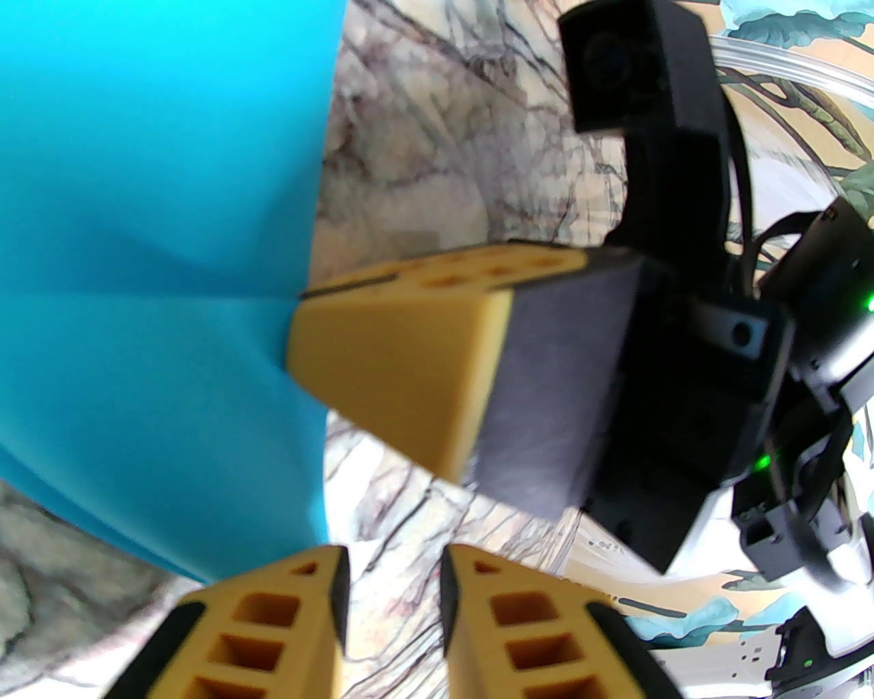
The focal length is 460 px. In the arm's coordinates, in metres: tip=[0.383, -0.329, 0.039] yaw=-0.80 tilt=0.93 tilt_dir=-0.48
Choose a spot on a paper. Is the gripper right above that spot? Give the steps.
Paper: at (150, 273)
Spot straight below the gripper: (293, 507)
Gap right in the image ≈ -0.030 m
Gap up in the image ≈ 0.060 m
Image right, in the arm's axes = (cos(yaw), sin(yaw)) = (cos(-0.80), sin(-0.80)) = (0.697, -0.717)
Image up, in the arm's axes = (-sin(yaw), cos(yaw)) = (0.717, 0.697)
Move = gap right × image right + gap up × image up = -0.030 × (0.697, -0.717) + 0.060 × (0.717, 0.697) = (0.022, 0.063) m
New position = tip + move = (0.383, -0.329) + (0.022, 0.063) = (0.405, -0.266) m
Length of the move = √(0.022² + 0.063²) = 0.067 m
Lined up (within 0.02 m)? 0.067 ≥ 0.02, so no
